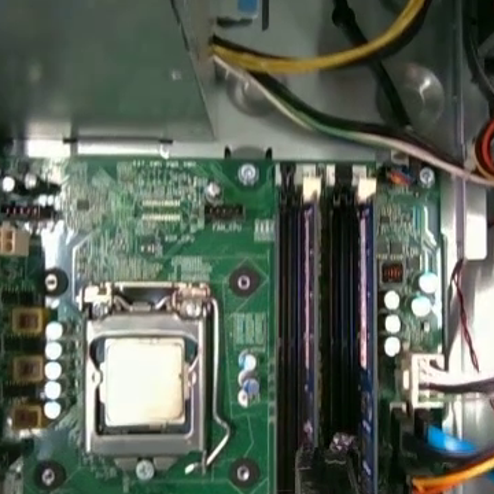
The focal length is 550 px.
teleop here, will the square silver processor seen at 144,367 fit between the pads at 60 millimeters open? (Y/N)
Y.
